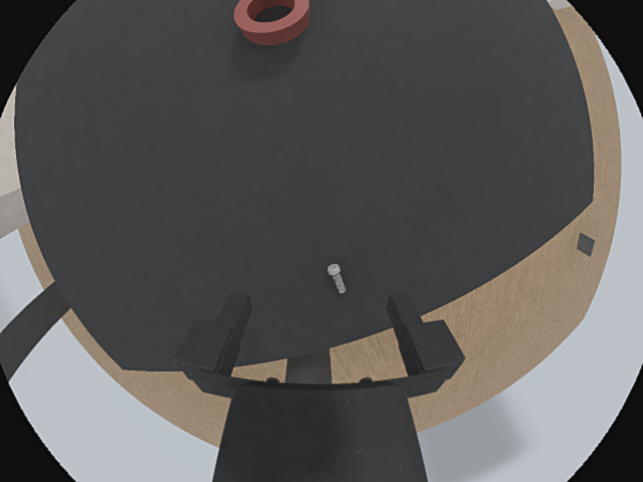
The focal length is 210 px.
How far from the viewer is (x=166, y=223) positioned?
0.491ft

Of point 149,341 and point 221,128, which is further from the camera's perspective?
point 149,341

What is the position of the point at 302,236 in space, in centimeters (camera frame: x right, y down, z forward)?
(-1.4, -0.3, 15.8)

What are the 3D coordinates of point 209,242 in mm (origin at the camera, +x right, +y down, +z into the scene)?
(-91, 1, 158)

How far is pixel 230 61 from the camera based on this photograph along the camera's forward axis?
0.104 meters

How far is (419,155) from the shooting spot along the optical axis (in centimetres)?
13.5

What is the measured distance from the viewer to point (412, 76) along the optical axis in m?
0.112

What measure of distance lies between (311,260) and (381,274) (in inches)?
2.34

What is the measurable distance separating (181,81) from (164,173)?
7.5cm

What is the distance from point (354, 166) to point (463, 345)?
188.9 cm

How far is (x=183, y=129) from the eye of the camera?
122 mm

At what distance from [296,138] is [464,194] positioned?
0.456 feet

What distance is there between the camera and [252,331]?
19.7 cm

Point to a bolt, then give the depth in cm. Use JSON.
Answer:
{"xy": [337, 276], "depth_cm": 16.4}

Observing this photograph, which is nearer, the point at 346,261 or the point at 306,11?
the point at 306,11

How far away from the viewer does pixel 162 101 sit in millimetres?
110

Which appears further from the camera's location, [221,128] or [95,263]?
[95,263]

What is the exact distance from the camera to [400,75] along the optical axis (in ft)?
0.368
